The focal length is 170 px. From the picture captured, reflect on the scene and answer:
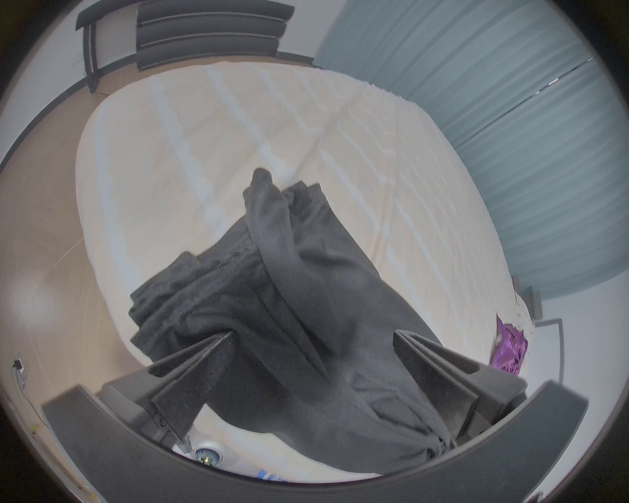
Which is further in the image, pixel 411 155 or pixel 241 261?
pixel 411 155

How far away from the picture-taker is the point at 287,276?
0.101 m

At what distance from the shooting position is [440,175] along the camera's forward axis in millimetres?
380

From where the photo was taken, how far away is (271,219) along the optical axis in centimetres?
10.2

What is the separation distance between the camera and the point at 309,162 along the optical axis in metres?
0.172

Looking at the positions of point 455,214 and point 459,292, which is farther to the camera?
point 455,214

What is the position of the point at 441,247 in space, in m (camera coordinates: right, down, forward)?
(0.225, -0.008, 0.256)

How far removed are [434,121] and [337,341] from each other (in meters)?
1.651

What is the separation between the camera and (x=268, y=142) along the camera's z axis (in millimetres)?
157

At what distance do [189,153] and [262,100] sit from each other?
5.18 inches

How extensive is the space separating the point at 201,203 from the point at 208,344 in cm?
9.9

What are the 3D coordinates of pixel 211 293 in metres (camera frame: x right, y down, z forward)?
(-0.061, 0.025, 0.090)

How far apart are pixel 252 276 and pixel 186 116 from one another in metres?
0.182

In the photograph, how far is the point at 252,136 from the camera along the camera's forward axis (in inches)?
5.91

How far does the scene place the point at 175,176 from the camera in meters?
0.107

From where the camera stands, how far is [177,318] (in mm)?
78

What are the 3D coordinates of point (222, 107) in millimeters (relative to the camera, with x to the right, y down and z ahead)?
(-103, -164, 142)

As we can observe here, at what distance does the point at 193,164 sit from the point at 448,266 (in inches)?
14.91

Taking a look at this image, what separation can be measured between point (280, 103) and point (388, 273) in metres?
0.259

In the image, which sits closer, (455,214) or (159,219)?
(159,219)

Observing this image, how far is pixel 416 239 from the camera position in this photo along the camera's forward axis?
8.68 inches

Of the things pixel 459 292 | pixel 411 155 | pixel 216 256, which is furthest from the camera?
pixel 411 155

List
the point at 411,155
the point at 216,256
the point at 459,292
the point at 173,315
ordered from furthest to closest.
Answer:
the point at 411,155
the point at 459,292
the point at 216,256
the point at 173,315
